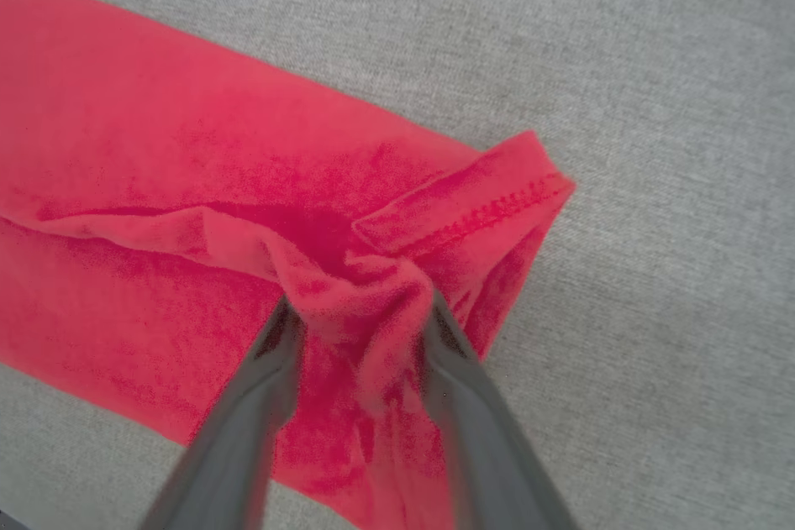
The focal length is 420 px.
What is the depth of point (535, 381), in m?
0.128
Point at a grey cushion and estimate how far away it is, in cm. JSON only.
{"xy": [673, 44], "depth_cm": 13.0}
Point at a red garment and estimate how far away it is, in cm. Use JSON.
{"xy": [91, 180], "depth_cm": 15.3}
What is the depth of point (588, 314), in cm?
12.7
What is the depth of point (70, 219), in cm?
15.0
